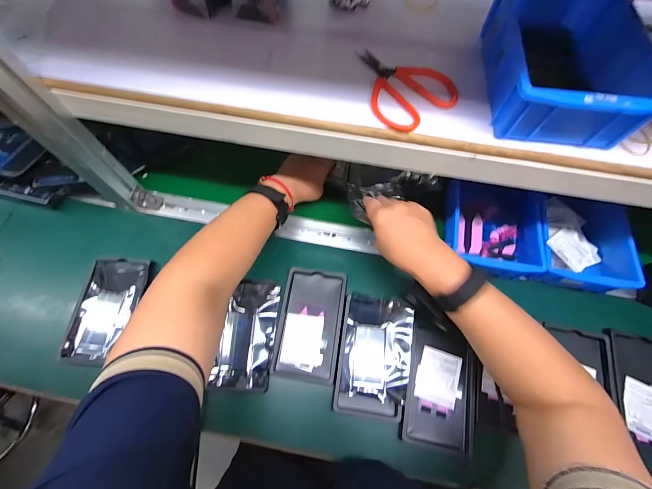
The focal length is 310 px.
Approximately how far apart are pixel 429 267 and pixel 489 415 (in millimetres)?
241

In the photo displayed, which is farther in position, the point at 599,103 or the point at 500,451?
the point at 500,451

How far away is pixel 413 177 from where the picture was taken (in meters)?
0.533

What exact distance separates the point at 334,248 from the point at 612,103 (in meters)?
0.370

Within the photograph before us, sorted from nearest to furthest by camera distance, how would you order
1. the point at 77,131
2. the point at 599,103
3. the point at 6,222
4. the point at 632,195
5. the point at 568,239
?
the point at 599,103 < the point at 632,195 < the point at 77,131 < the point at 568,239 < the point at 6,222

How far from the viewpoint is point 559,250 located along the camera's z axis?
0.448 metres

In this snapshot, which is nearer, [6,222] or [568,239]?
[568,239]

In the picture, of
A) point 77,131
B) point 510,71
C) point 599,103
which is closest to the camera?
point 599,103

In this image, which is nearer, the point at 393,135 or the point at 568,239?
the point at 393,135

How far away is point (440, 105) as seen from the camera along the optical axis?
34.0 centimetres

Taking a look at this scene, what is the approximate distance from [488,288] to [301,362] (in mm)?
266

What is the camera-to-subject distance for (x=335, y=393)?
16.25 inches

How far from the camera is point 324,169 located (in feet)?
1.684

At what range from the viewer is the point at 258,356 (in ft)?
1.428

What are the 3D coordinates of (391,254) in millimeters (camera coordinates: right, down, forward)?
(81, 13, 380)

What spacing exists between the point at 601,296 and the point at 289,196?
522 mm

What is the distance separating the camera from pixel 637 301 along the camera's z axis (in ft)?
1.577

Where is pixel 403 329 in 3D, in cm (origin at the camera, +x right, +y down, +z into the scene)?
(11.3, 12.4, 44.3)

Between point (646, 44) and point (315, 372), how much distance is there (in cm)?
50.7

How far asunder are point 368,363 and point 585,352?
320 mm

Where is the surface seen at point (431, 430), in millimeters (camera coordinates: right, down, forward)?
(140, 246, 405)

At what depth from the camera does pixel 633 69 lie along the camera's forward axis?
29.7cm

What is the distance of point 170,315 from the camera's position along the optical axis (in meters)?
0.275
